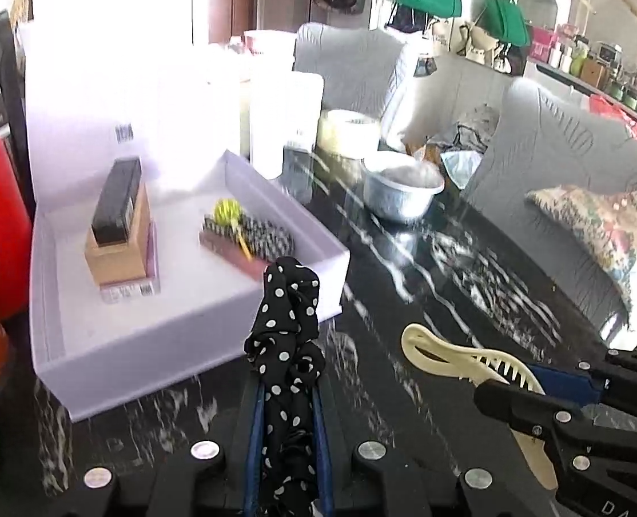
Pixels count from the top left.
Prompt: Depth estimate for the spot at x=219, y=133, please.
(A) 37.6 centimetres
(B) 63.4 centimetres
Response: A

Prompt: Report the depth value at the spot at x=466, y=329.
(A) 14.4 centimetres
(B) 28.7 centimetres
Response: B

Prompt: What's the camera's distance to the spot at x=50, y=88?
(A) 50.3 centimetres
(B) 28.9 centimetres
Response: B

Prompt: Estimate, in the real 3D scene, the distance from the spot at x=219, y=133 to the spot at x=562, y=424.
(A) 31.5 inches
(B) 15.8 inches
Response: B

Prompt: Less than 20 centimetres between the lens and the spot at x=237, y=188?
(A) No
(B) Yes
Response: A

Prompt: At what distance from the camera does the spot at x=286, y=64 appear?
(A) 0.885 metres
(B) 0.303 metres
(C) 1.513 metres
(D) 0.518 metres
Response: D

